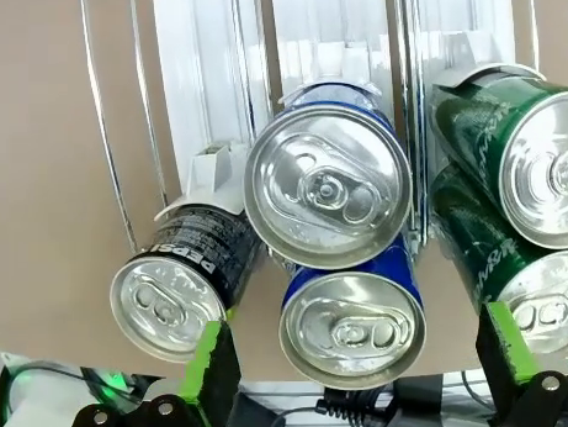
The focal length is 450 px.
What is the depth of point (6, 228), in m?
0.307
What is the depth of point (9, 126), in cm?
27.8
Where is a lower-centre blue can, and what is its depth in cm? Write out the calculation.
Pixel: (352, 323)
Edge pixels: (281, 342), (421, 301)
Span in the image = sqrt((421 - 281)**2 + (342 - 301)**2) = 146 px
Actual span ~ 5.1 cm
Depth = focal length * actual span / span in the image = 450 * 5.1 / 146 = 15.7 cm
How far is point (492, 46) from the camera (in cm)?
20.5
